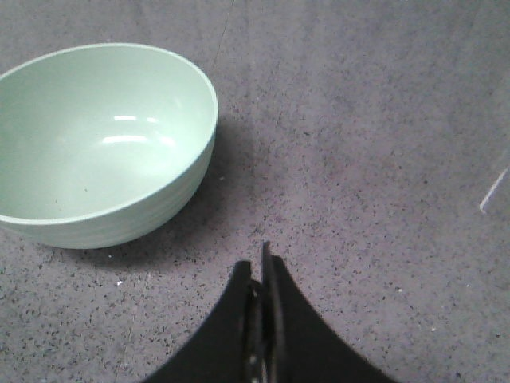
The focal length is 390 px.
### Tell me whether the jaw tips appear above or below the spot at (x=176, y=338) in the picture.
above

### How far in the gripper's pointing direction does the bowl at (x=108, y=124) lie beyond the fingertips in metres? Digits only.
0.284

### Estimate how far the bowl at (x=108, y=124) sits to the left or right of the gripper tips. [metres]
left 0.146

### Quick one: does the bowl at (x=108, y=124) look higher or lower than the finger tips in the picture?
higher

